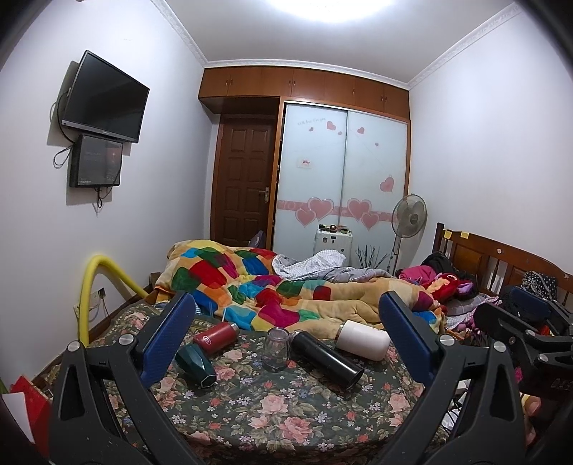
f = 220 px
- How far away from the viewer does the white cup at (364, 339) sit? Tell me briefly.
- Maybe 481 mm.
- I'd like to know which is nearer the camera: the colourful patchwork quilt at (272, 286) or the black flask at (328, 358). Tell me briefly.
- The black flask sits closer.
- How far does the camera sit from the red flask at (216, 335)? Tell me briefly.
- 488 mm.
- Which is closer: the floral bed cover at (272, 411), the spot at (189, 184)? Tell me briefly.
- The floral bed cover at (272, 411).
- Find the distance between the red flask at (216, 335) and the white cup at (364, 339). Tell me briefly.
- About 371 mm apart.
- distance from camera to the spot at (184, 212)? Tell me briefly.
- Maybe 2434 mm.
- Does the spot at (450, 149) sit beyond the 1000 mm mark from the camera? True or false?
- true
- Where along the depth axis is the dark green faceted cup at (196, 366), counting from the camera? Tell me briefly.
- About 368 mm from the camera.
